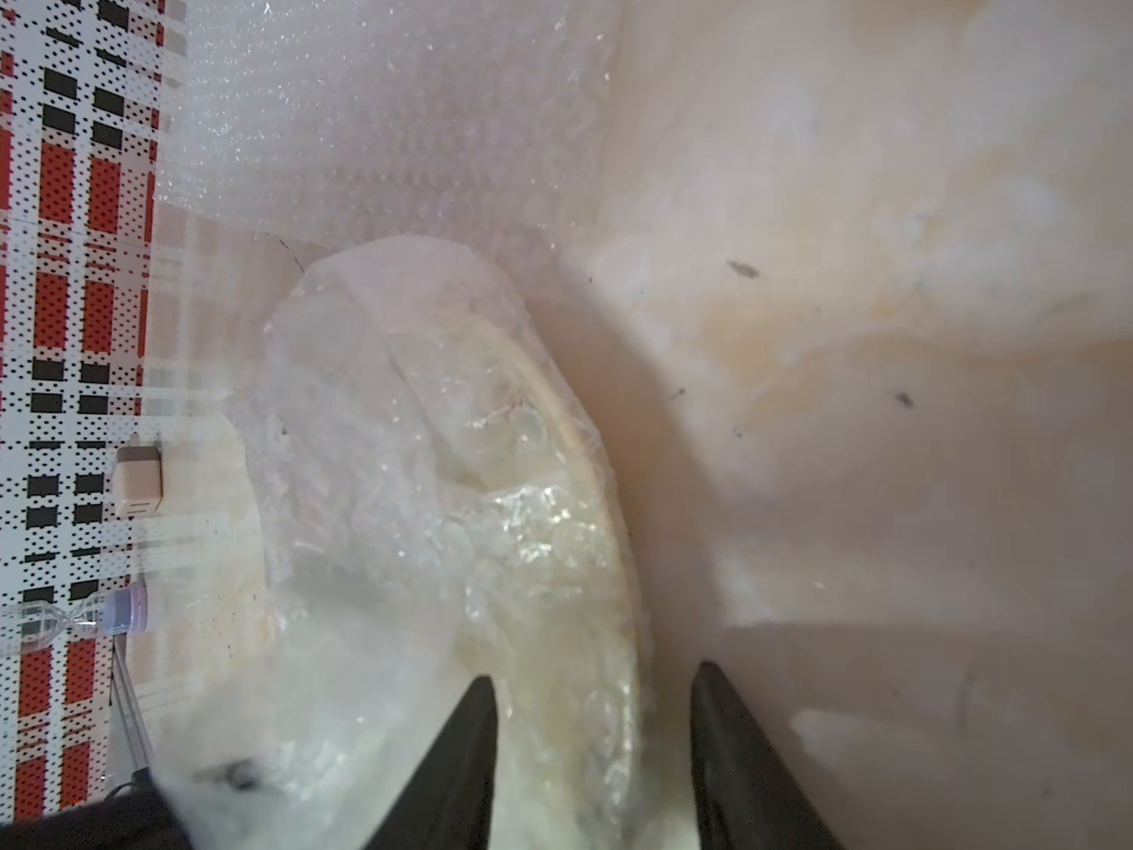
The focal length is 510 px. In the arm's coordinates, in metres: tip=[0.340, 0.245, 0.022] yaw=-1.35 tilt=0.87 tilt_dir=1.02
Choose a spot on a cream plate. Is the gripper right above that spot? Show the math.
Cream plate: at (561, 527)
Going straight down, the gripper lands at: (619, 695)
Offset right in the image: about -0.010 m
Offset up in the image: about 0.031 m
Image right, in the arm's axes = (cos(yaw), sin(yaw)) = (cos(-1.35), sin(-1.35)) = (0.219, -0.976)
Image up, in the arm's axes = (-sin(yaw), cos(yaw)) = (0.976, 0.219)
Move = offset right * image right + offset up * image up = -0.010 * (0.219, -0.976) + 0.031 * (0.976, 0.219) = (0.028, 0.017) m
Target = tip + move = (0.340, 0.245) + (0.028, 0.017) = (0.368, 0.262) m
Distance to move = sqrt(0.028^2 + 0.017^2) = 0.033 m
Lined up (within 0.02 m)? 0.033 >= 0.02, so no
